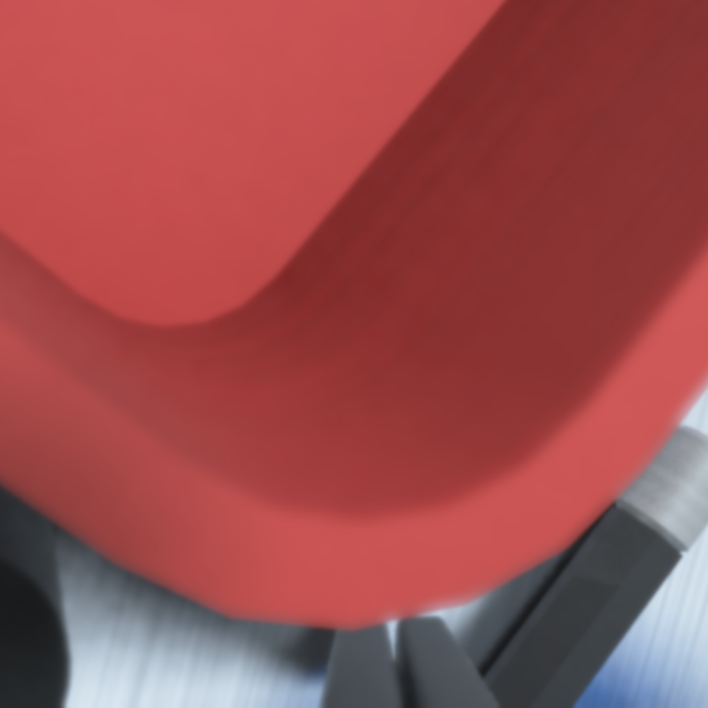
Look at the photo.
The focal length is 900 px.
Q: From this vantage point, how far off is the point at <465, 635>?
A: 11.7 centimeters.
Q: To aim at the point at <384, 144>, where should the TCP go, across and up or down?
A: Left 0.1 centimeters; up 6.0 centimeters.
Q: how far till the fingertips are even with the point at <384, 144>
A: 1.0 centimeters.
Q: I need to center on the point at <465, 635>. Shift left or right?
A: Right.
